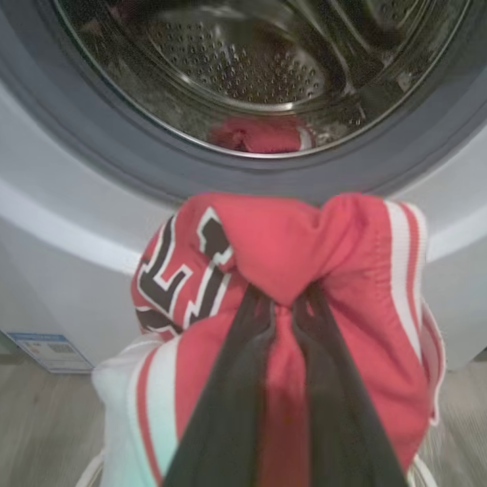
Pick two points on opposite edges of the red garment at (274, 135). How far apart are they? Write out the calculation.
Actual size: about 10.8 cm
Opposite edges: (210, 134), (311, 136)
Size in pixels = sqrt((311 - 210)^2 + (136 - 134)^2) = 101 px
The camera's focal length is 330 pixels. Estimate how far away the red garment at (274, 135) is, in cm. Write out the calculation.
Depth = focal length * actual size / size in pixels = 330 * 10.8 / 101 = 35.3 cm
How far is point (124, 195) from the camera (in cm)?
25.7
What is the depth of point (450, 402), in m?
0.487
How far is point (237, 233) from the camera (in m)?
0.093
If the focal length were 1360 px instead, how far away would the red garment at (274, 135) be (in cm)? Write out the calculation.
Depth = focal length * actual size / size in pixels = 1360 * 10.8 / 101 = 145.4 cm
